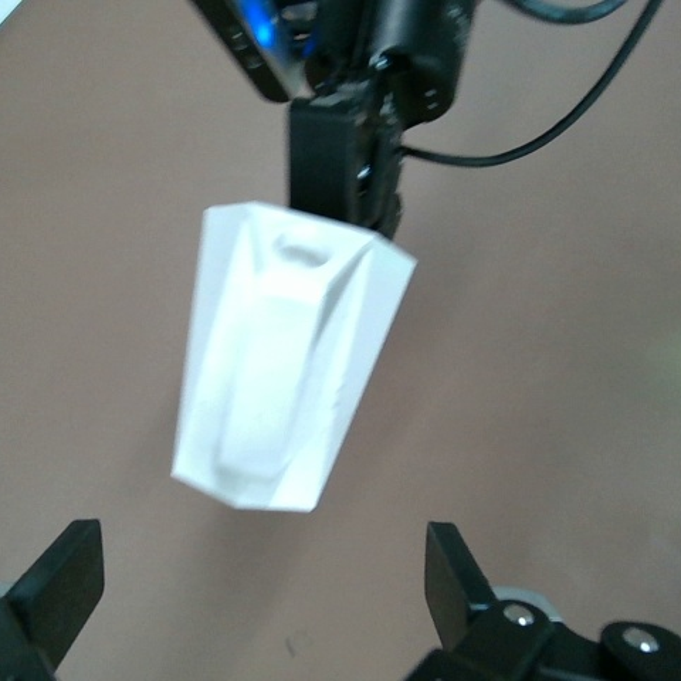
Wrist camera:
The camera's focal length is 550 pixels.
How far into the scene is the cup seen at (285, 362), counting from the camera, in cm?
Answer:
~22.2 centimeters
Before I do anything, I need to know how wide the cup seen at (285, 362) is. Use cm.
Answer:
~7.9 centimeters
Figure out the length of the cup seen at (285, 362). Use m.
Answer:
~0.126 meters
